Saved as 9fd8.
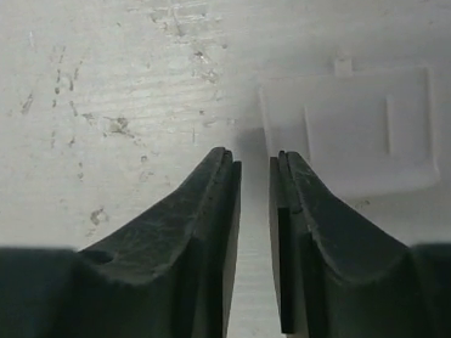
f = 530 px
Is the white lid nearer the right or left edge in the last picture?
right

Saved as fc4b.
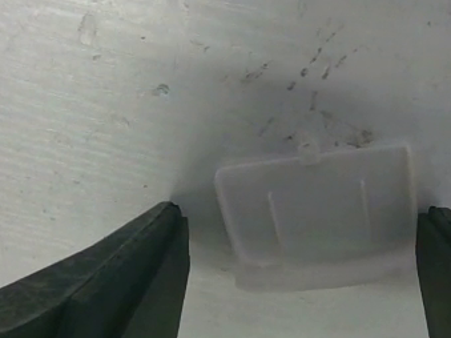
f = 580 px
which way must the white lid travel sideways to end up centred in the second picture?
left

